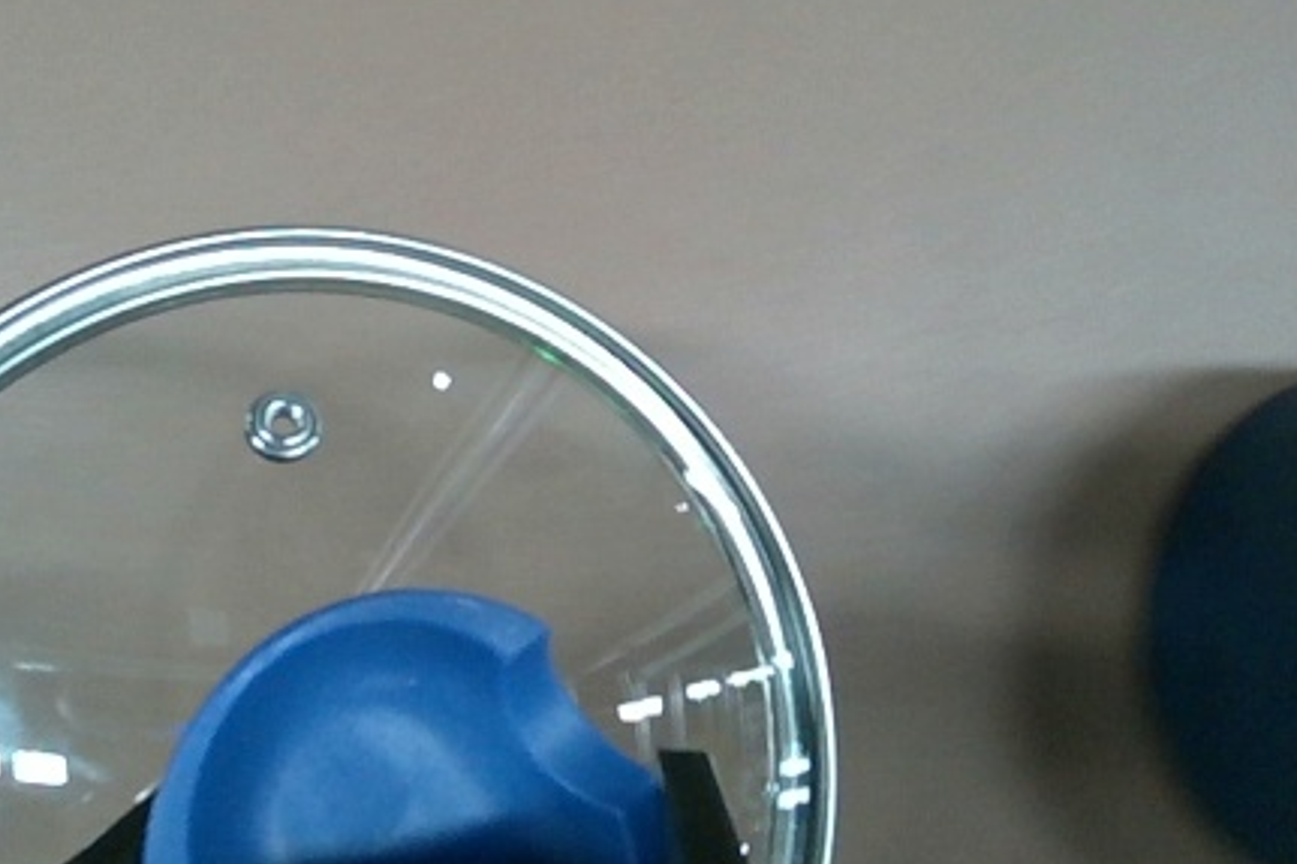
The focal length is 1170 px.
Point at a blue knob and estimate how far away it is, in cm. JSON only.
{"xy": [407, 859], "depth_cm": 12.8}
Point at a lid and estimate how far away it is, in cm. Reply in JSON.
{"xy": [260, 425], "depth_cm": 29.4}
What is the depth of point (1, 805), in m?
0.28
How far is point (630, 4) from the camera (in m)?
0.32
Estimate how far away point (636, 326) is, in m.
0.32
